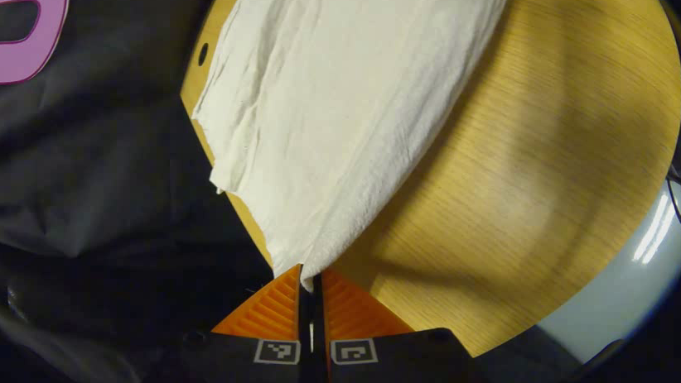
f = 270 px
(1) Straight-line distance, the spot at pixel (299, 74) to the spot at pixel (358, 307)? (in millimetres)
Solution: About 189 millimetres, straight-line.
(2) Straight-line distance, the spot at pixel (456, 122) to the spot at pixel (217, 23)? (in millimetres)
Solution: About 547 millimetres, straight-line.
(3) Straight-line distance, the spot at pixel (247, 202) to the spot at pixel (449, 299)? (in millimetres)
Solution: About 217 millimetres, straight-line.
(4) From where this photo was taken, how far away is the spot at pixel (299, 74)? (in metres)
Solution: The depth is 0.192 metres.
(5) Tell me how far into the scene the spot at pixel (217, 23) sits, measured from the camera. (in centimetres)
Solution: The spot at pixel (217, 23) sits about 39.9 centimetres away.
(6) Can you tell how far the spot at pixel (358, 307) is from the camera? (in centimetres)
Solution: The spot at pixel (358, 307) sits about 10.2 centimetres away.
